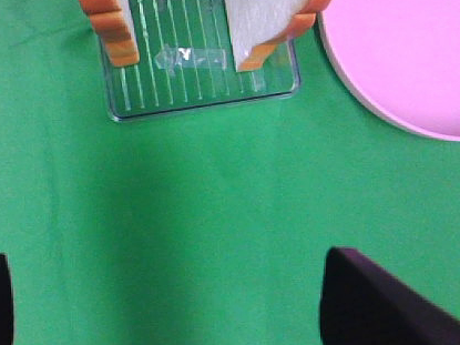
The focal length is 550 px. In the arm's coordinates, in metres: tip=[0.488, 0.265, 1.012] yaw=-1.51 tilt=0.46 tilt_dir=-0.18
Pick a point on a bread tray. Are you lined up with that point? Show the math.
Bread tray: at (191, 88)
Where the gripper would land: (111, 220)
Gap right in the image: about 0.058 m
Gap up in the image: about 0.100 m
Image right, in the arm's axes = (cos(yaw), sin(yaw)) = (cos(-1.51), sin(-1.51)) = (0.061, -0.998)
Image up, in the arm's axes = (-sin(yaw), cos(yaw)) = (0.998, 0.061)
Move = gap right * image right + gap up * image up = 0.058 * (0.061, -0.998) + 0.100 * (0.998, 0.061) = (0.103, -0.052) m
Target = tip + move = (0.488, 0.265) + (0.103, -0.052) = (0.591, 0.213) m
Length of the move = sqrt(0.103^2 + (-0.052)^2) = 0.115 m
Lined up (within 0.02 m)? 0.115 >= 0.02, so no
